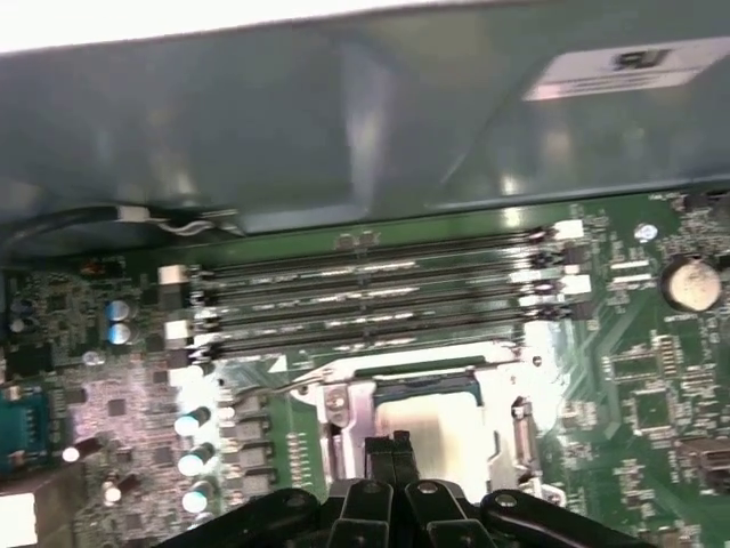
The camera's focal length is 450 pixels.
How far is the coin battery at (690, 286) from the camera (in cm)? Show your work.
Physical size ≈ 2.4 cm
Endpoints: (690, 252), (690, 312)
Apparent size = 312 - 252 = 60 px
Depth = focal length · physical size / apparent size = 450 · 2.4 / 60 = 18.0 cm
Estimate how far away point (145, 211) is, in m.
0.14
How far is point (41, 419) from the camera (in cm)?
17.4
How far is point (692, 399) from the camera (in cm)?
18.3
